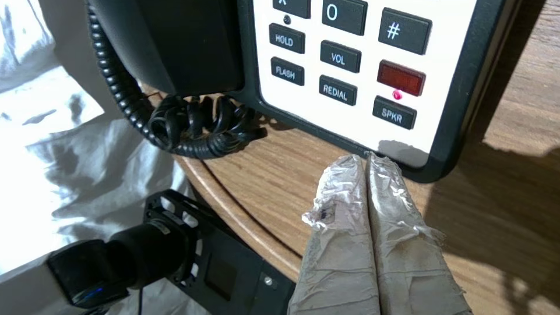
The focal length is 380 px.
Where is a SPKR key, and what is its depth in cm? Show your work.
Pixel: (394, 112)
Edges: (373, 104), (414, 121)
Size in pixels = √((414 - 373)² + (121 - 104)²) = 44 px
Physical size ≈ 1.4 cm
Distance = focal length · physical size / size in pixels = 380 · 1.4 / 44 = 12.1 cm
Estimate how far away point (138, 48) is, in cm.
13.3
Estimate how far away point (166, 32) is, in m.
0.129
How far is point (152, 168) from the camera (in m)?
0.684
